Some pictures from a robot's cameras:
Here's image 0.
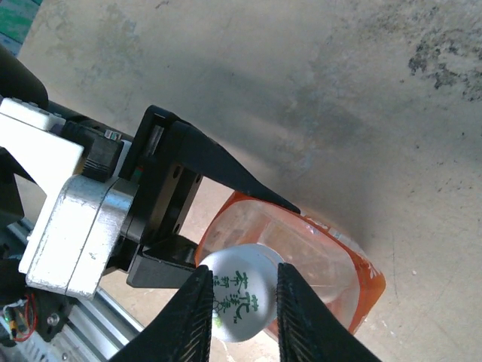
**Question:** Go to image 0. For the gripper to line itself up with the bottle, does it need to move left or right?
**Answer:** right

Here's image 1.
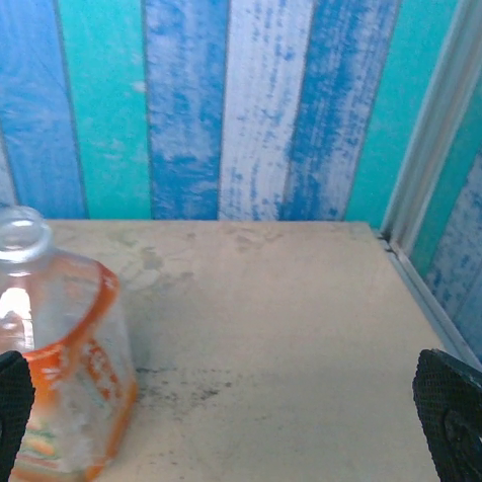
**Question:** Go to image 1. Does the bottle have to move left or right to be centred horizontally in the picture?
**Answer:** right

